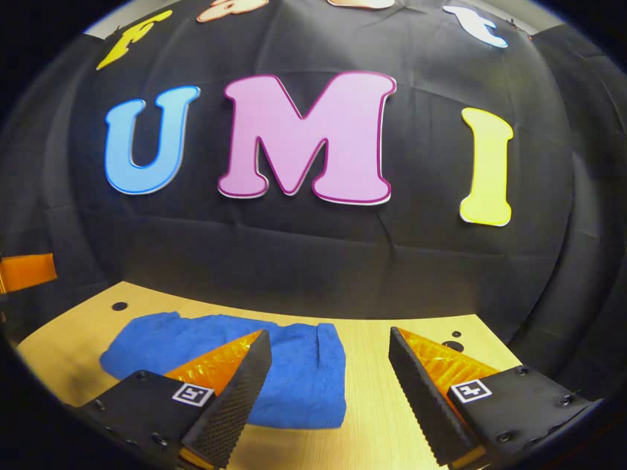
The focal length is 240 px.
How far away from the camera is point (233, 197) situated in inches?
19.01

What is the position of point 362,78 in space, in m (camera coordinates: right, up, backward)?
(0.091, 0.354, -0.373)

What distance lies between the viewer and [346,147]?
0.418 metres

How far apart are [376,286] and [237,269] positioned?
32.6 centimetres

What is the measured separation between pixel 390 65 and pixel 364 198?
34.7 centimetres

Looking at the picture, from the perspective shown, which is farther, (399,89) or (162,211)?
(162,211)

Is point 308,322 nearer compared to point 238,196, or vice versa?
point 238,196

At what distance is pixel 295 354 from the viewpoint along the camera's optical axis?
15.55 inches

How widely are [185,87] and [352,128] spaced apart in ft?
1.427

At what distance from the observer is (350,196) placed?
44.7 centimetres

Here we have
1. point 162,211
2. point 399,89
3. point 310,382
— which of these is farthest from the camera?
point 162,211

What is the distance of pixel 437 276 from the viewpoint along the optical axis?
483 mm

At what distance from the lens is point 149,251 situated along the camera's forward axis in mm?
564

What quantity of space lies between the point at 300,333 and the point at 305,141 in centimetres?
44.5

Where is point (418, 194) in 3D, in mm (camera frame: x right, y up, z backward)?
(205, 91, -431)

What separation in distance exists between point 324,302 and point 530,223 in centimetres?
57.5

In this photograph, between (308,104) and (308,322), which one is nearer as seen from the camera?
(308,104)

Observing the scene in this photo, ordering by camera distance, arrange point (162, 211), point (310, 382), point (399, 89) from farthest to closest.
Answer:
point (162, 211)
point (399, 89)
point (310, 382)

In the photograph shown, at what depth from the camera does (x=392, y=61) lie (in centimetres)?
36.3

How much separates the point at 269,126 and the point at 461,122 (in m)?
0.400

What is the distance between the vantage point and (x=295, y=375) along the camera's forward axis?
0.332m

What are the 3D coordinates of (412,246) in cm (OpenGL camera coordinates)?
(20.5, -2.7, -46.8)

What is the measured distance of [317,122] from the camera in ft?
1.347
